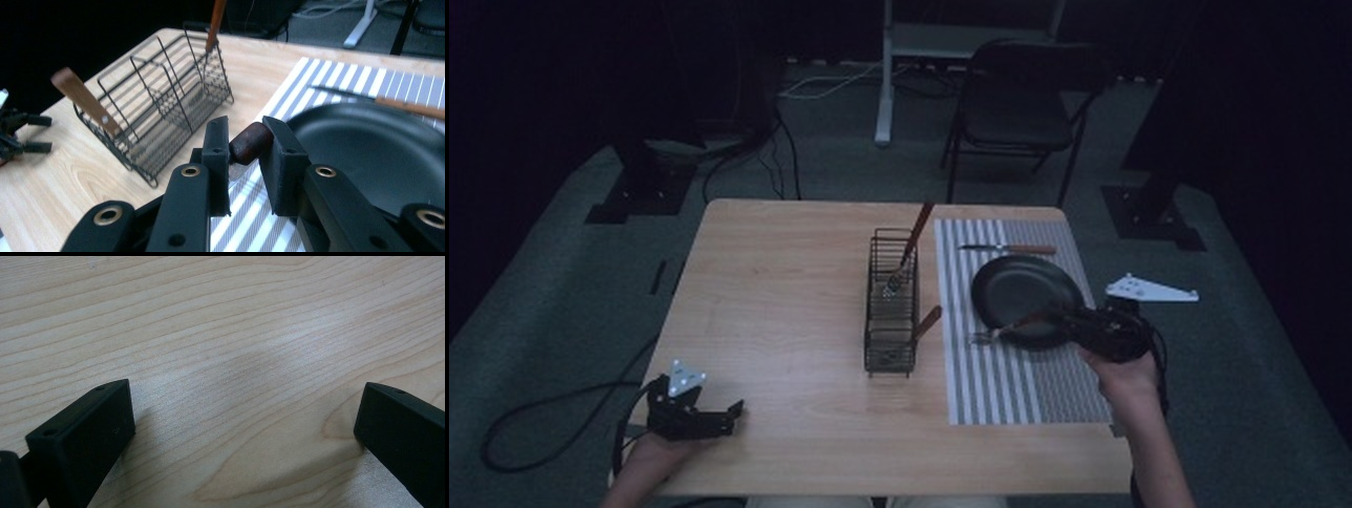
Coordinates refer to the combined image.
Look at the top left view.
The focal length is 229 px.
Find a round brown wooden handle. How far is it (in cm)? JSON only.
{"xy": [250, 143], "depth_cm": 9.0}
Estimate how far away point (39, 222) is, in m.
0.344
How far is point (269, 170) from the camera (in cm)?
9.2
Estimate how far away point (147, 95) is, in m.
0.505
